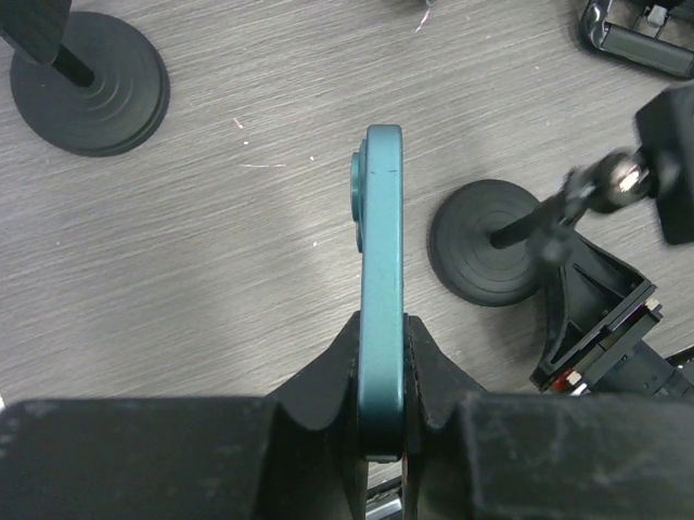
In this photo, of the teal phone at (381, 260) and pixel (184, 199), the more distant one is pixel (184, 199).
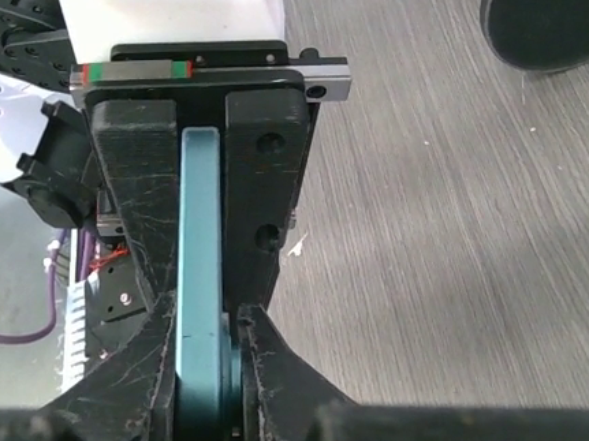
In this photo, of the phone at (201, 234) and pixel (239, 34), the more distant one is pixel (239, 34).
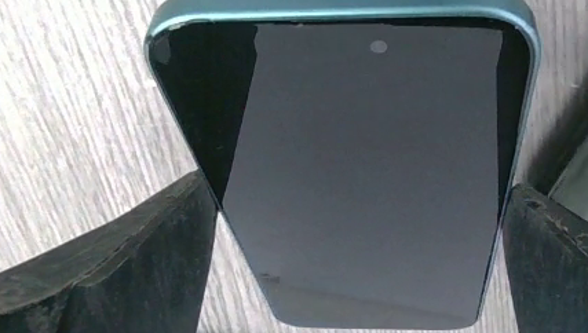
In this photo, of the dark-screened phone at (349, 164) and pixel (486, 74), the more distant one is the dark-screened phone at (349, 164).
